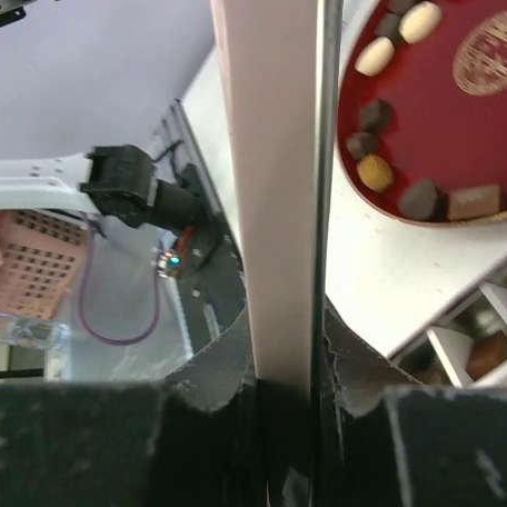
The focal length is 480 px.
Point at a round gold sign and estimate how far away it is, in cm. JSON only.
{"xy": [499, 50], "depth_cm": 36.9}
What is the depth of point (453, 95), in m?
0.39
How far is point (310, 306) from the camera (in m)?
0.07
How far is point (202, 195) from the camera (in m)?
0.67
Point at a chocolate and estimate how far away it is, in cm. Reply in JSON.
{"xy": [420, 198], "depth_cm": 36.1}
